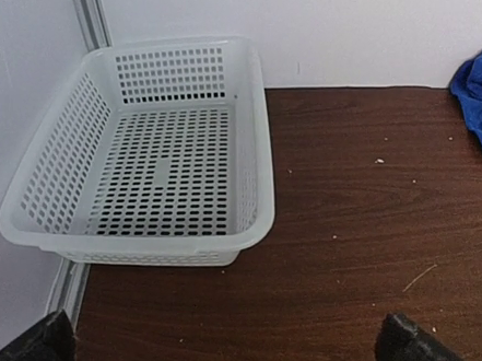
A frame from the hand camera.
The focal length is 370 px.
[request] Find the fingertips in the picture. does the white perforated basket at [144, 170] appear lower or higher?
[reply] higher
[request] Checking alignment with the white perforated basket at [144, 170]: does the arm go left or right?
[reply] left
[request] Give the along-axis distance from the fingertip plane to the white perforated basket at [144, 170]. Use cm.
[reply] 36.3 cm
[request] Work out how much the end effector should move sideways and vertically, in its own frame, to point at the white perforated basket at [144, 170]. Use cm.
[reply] left by 10.7 cm and down by 13.7 cm
